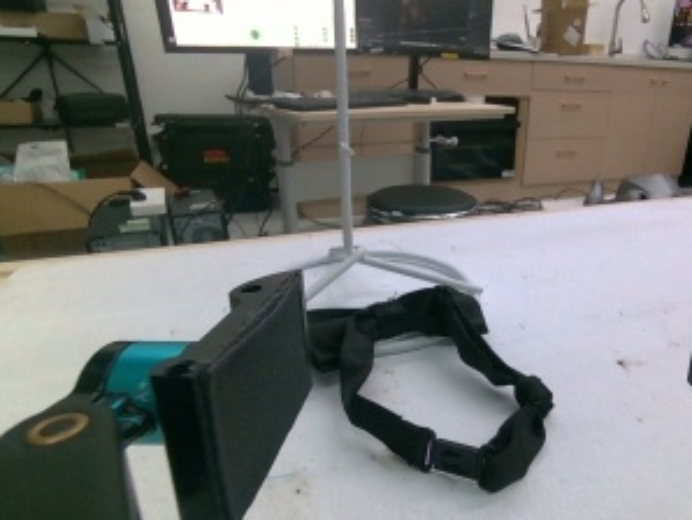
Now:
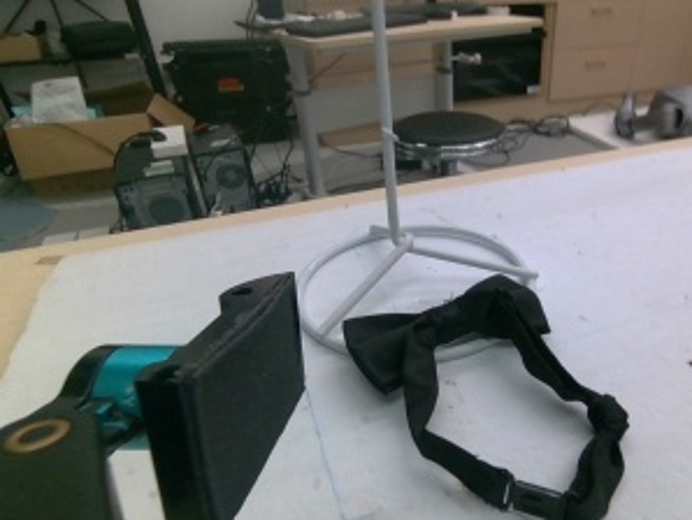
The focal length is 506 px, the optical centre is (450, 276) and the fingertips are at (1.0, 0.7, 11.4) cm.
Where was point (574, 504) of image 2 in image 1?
[491, 456]
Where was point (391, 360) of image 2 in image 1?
[331, 344]
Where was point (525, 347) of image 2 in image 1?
[462, 339]
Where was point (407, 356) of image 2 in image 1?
[345, 339]
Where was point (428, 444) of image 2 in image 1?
[357, 410]
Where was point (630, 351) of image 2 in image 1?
[563, 352]
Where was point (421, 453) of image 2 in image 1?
[351, 422]
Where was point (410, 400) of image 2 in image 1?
[345, 376]
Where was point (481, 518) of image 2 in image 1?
[403, 478]
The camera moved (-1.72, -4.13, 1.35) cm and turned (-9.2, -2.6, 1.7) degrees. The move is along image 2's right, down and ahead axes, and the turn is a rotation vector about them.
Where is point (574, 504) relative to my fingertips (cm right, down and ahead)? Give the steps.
Match in image 1: (491, 456)
Lens distortion: small
Corrected for the turn = (491, 456) rotated by (9.2, 2.6, -1.7) degrees = (516, 368)
Shift in y = 368 - 504 = -136 px
Pixels from centre = 368 - 276 = 92 px
Depth = (focal length * move down - pixels from centre * move ahead) / shift = (506 * (-4.13) - 92 * 1.35) / (-136) = (-2089.78 - 124.2) / (-136) = -2213.98 / (-136) = 16.3 cm
Right of the camera = (x - centre x) * depth / focal length = (574 - 450) * 16.3 / 506 = 4.0 cm
Down from the camera = (y - centre y) * depth / focal length = (504 - 276) * 16.3 / 506 = 7.3 cm
Offset = (right, down, depth) - fingertips = (4.0, 7.3, 16.3) - (1.0, 0.7, 11.4) = (3.0, 6.6, 4.9) cm
Between the fingers? no
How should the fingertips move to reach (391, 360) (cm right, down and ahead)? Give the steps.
Match in image 1: (331, 344)
Lens distortion: small
Corrected for the turn = (331, 344) rotated by (9.2, 2.6, -1.7) degrees = (357, 265)
Shift in y = 265 - 360 = -95 px
Pixels from centre = 265 - 276 = -11 px
Depth = (focal length * move down - pixels from centre * move ahead) / shift = (506 * (-4.13) - (-11) * 1.35) / (-95) = (-2089.78 - (-14.85)) / (-95) = -2074.93 / (-95) = 21.8 cm
Right of the camera = (x - centre x) * depth / focal length = (391 - 450) * 21.8 / 506 = -2.5 cm
Down from the camera = (y - centre y) * depth / focal length = (360 - 276) * 21.8 / 506 = 3.6 cm
Offset = (right, down, depth) - fingertips = (-2.5, 3.6, 21.8) - (1.0, 0.7, 11.4) = (-3.5, 2.9, 10.4) cm
Between the fingers? no
